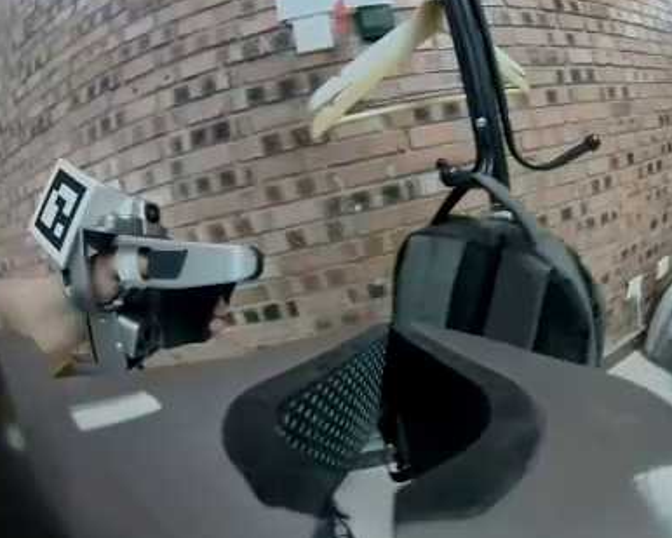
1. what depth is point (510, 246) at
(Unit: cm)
About 23.1 centimeters.
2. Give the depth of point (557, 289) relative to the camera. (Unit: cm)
Depth: 20.0 centimeters.
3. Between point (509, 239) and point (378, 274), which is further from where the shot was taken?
Point (378, 274) is further.
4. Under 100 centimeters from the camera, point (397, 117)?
yes
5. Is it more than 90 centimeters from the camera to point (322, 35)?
no
